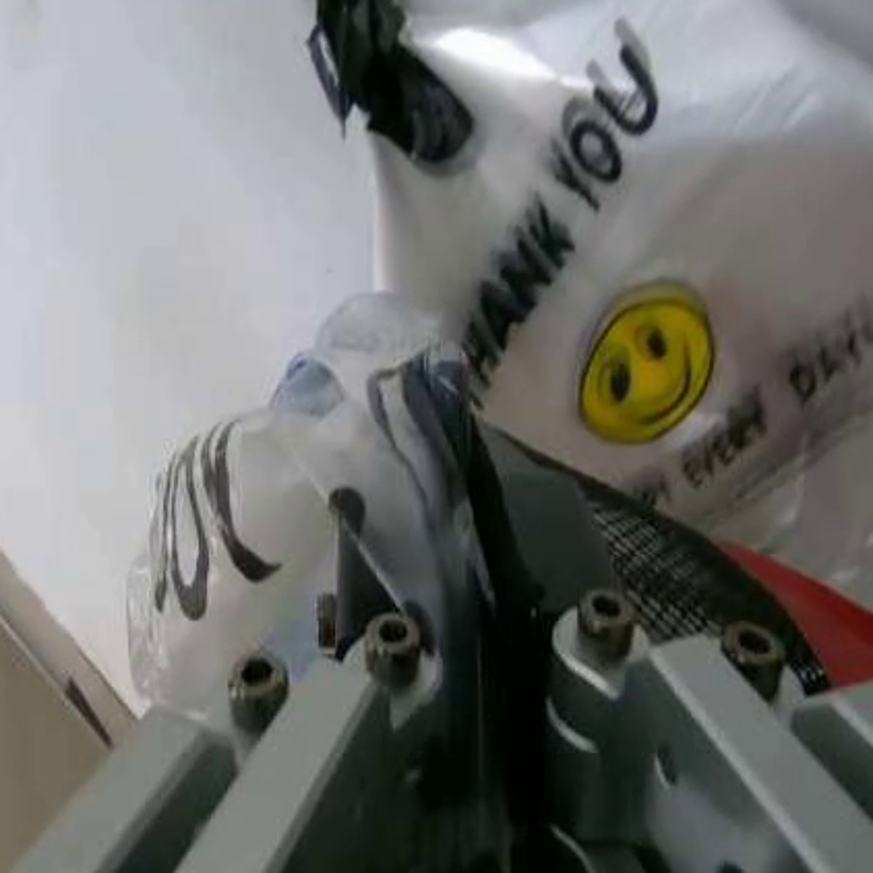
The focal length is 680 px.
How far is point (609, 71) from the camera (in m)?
0.315
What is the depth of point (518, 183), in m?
0.411
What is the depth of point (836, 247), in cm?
28.9
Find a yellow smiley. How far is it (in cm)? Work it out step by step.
Location: (650, 363)
Endpoints: (623, 440), (678, 284)
Size in pixels = sqrt((678 - 623)^2 + (440 - 284)^2) = 165 px
Actual size ≈ 9.5 cm
Distance = focal length * actual size / size in pixels = 680 * 9.5 / 165 = 39.2 cm
